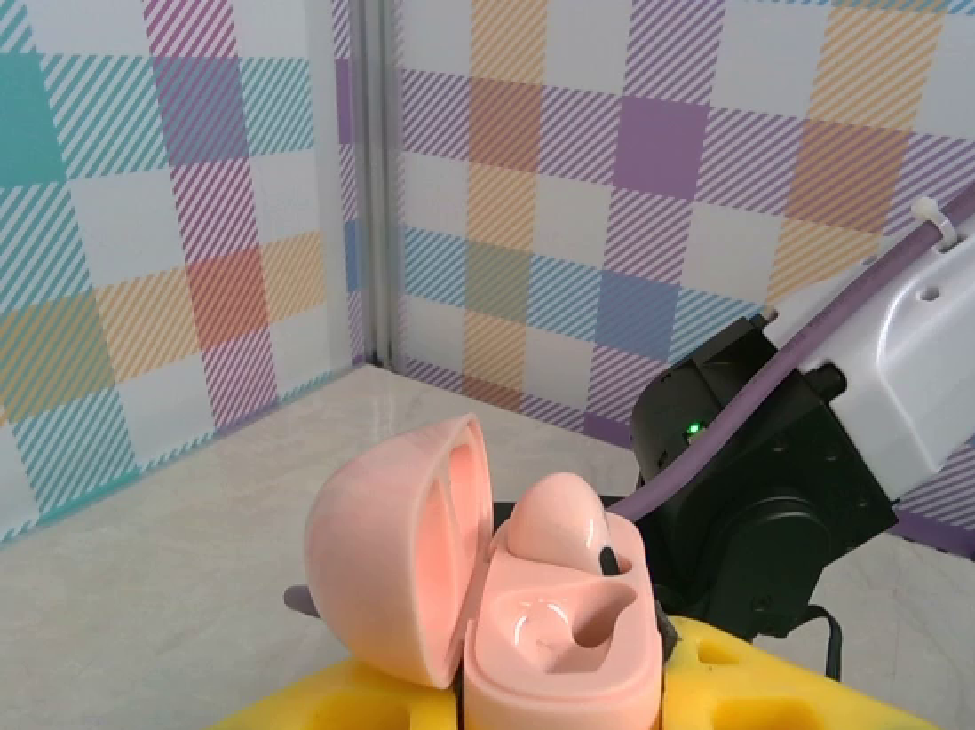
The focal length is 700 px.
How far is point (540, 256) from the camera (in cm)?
79.2
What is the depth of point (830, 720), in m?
0.066
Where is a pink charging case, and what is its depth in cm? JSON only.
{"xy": [416, 585], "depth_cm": 6.6}
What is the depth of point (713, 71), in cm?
63.7
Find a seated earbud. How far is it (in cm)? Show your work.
Pixel: (558, 523)
Endpoints: (514, 510), (608, 529)
Apparent size = √((608 − 514)² + (529 − 510)²) = 96 px
Physical size ≈ 1.2 cm
Distance = focal length × physical size / apparent size = 700 × 1.2 / 96 = 8.8 cm
